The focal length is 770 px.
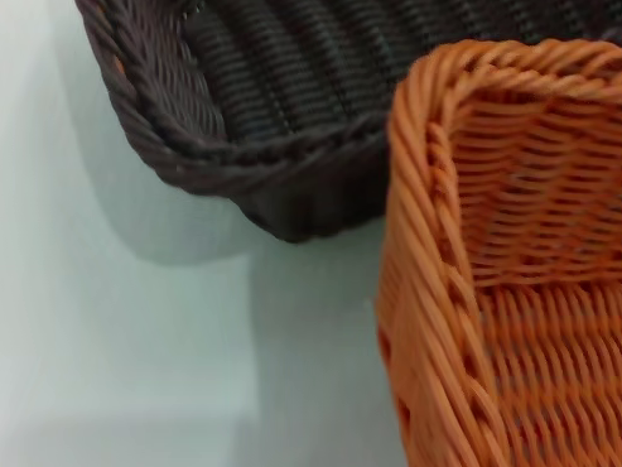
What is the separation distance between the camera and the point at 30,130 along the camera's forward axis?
38.3cm

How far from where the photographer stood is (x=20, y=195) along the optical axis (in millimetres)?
366

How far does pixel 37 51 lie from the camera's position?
0.404m

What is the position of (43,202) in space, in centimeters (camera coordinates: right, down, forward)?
(-12.7, -1.5, 36.4)

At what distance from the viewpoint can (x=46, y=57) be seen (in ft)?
1.320

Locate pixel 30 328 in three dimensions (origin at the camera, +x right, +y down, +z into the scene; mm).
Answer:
(-123, 42, 335)

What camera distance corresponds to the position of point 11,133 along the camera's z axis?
382 millimetres

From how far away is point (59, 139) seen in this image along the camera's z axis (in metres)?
0.380

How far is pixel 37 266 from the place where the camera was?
349 millimetres

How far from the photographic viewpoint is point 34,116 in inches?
15.25

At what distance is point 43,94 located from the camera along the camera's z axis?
392 millimetres
